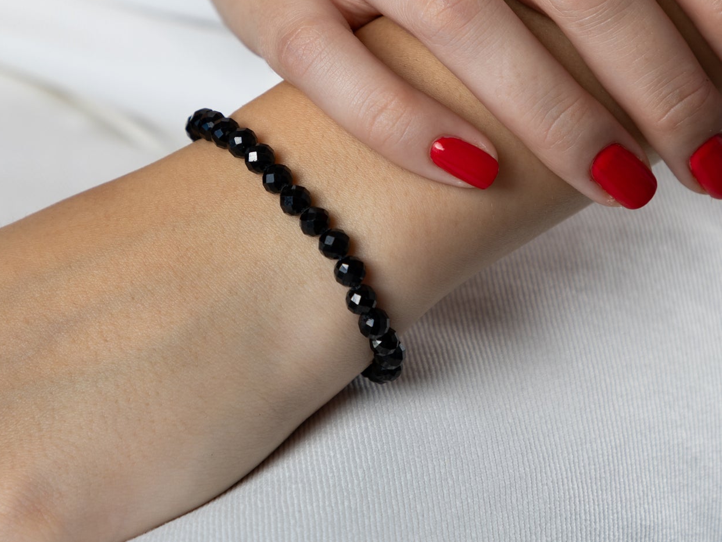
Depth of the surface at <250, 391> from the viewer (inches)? roughly 10.2 in
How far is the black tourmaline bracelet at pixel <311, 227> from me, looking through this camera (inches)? roughly 10.3 in
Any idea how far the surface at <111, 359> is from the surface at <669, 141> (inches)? roughly 4.5 in
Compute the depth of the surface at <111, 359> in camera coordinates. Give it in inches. roughly 10.1 in
